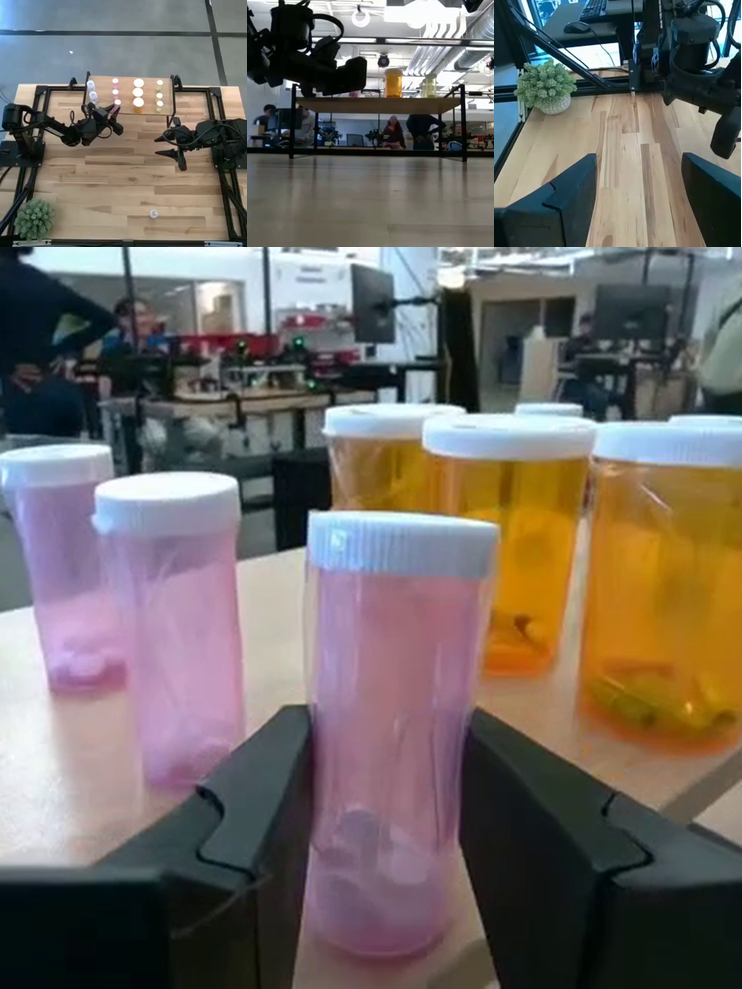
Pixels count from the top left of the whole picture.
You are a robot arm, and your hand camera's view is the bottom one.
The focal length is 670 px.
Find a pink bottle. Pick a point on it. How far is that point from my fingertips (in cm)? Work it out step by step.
Where the fingertips would meet: pixel (395, 741), depth ≈ 11.0 cm
Pink bottle: pixel (386, 742), depth ≈ 9.2 cm
Ahead = object depth - fingertip depth = 9.2 - 11.0 = -1.8 cm
Right of the fingertips ≈ -0.3 cm
Down from the fingertips ≈ -0.3 cm
Total distance = sqrt(ahead^2 + right^2 + down^2) = sqrt((-1.8)^2 + (-0.3)^2 + (-0.3)^2) = 1.8 cm
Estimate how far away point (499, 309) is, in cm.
437.6
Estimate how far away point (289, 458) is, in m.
2.95
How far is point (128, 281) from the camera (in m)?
3.64
